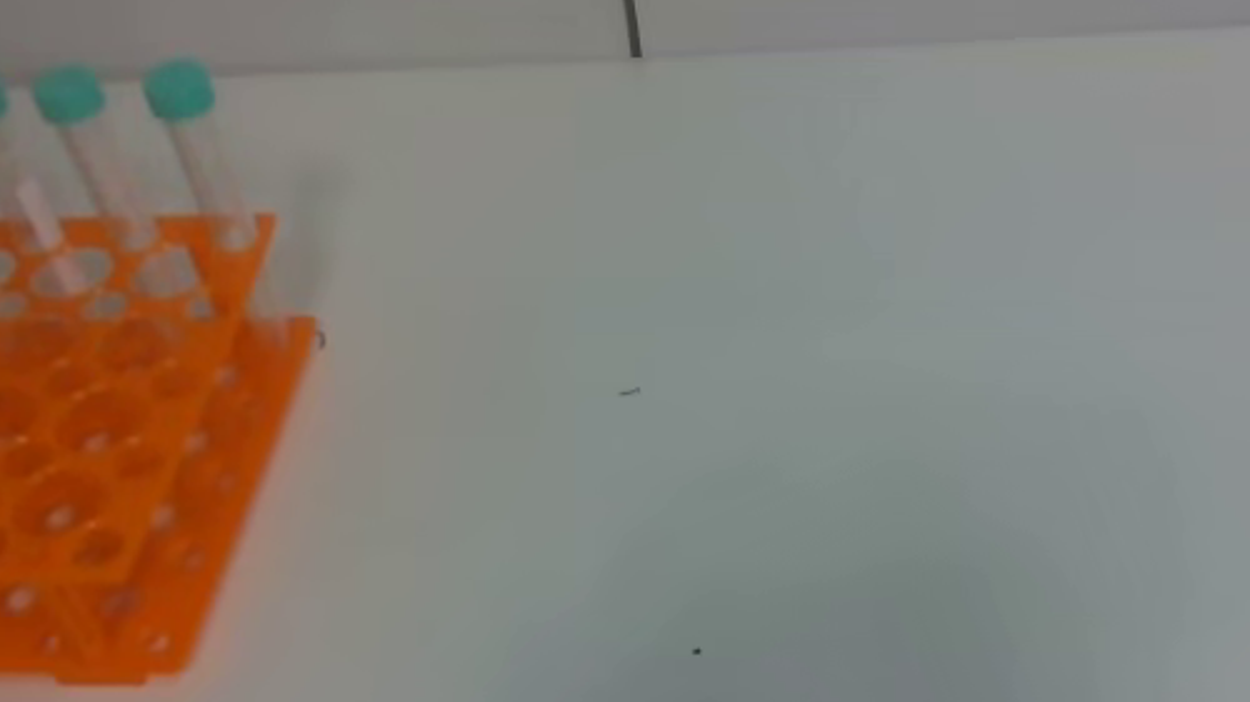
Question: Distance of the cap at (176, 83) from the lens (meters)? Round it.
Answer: about 0.41 m

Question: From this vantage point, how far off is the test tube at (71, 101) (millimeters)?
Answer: about 411 mm

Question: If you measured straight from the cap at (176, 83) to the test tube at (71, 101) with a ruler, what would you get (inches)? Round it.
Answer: about 1 in

